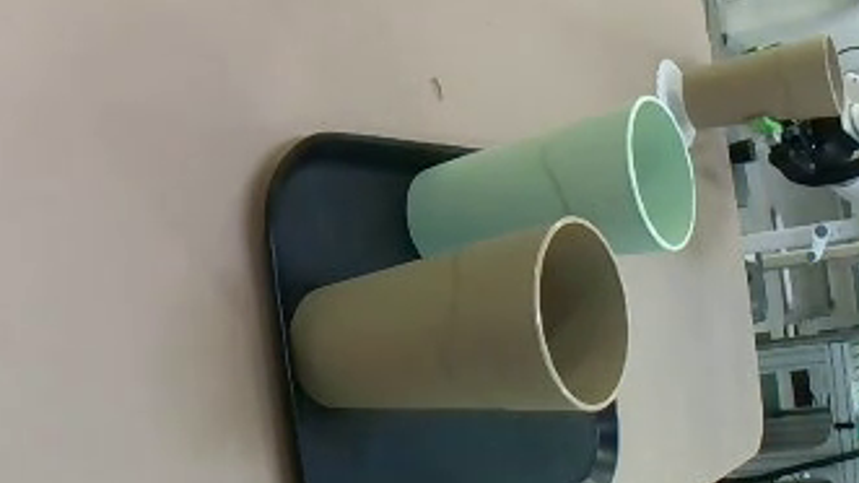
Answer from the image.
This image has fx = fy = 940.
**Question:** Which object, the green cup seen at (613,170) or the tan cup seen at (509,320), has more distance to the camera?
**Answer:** Looks like the green cup.

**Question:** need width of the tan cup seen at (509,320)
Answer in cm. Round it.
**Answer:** Close to 7 cm.

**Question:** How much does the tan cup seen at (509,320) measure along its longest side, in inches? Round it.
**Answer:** About 7 in.

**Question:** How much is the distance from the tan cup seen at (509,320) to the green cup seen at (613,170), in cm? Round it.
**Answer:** Roughly 13 cm in a straight line.

